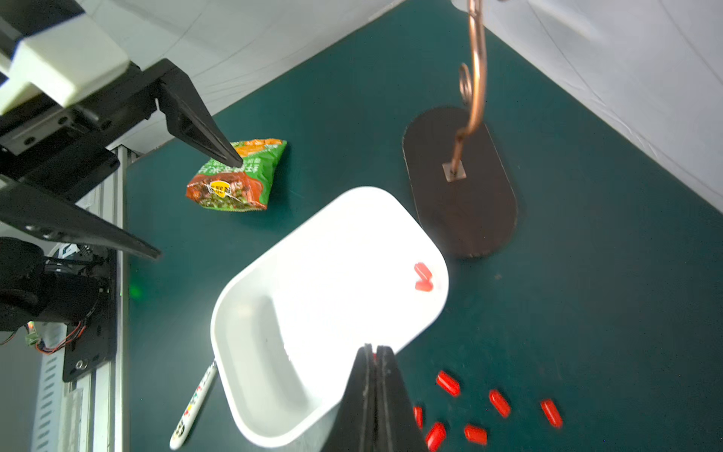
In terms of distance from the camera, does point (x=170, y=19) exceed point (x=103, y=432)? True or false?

true

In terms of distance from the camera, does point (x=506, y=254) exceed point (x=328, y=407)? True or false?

true

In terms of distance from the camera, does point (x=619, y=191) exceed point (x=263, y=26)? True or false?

false

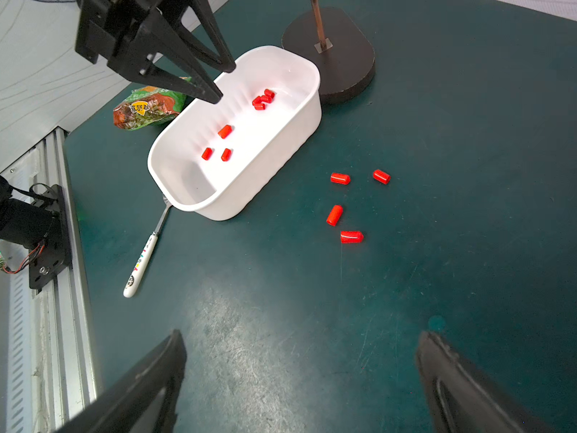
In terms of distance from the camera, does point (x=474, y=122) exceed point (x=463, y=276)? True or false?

true

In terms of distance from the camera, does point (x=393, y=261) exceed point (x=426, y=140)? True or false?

false

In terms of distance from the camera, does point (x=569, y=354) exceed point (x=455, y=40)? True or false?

false

